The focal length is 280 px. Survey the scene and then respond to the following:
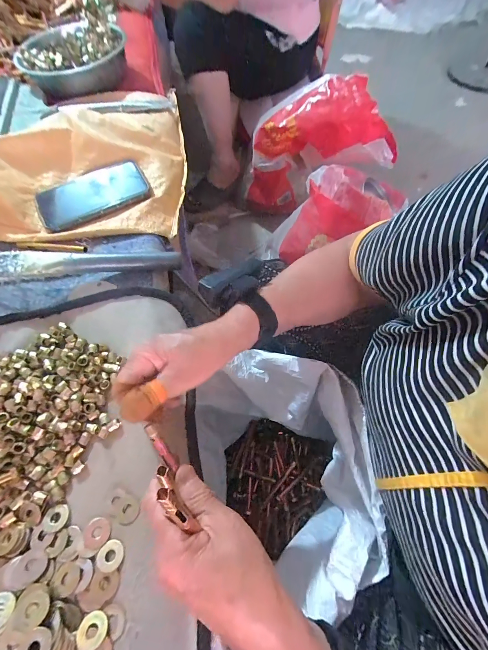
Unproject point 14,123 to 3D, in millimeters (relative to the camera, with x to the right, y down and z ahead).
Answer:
(-399, -350, 492)

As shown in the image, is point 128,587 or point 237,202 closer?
point 128,587

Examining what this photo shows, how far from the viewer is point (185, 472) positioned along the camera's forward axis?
0.229 metres

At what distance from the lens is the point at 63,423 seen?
10.75 inches

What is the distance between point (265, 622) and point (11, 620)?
0.191 metres

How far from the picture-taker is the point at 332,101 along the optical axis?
2.237 ft

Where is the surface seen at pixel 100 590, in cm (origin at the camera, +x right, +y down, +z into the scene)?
(-11.5, 21.2, 22.6)

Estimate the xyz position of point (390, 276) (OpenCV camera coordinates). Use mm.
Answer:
(147, -49, 286)

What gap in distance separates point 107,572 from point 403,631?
0.871 ft

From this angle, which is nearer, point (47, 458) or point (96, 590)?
point (96, 590)

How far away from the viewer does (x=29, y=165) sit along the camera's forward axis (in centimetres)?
45.6

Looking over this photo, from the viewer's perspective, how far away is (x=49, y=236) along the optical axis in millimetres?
406

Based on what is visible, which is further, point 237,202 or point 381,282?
point 237,202

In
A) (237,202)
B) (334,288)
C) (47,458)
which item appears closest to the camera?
(47,458)

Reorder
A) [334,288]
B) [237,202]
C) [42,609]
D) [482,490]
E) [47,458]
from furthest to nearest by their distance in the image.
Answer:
[237,202], [334,288], [47,458], [42,609], [482,490]

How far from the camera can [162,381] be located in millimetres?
232

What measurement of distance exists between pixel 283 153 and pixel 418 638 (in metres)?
0.973

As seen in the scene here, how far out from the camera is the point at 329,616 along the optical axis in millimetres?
239

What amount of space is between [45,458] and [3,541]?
0.067 metres

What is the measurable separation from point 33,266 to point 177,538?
332mm

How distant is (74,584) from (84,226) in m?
0.405

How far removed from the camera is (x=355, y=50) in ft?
6.117

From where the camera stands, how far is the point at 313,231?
0.592m
